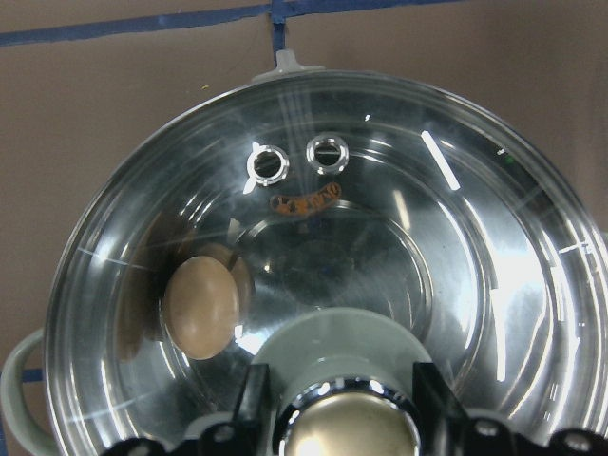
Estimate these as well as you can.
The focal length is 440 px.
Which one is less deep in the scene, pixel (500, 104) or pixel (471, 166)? Pixel (471, 166), it seems.
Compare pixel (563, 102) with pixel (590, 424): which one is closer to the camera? Pixel (590, 424) is closer to the camera.
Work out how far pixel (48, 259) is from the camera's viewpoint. Its depth is about 12.5 inches.
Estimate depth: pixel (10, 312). Looks like 12.6 inches.
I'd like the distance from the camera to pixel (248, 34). Roughly 11.8 inches from the viewpoint.
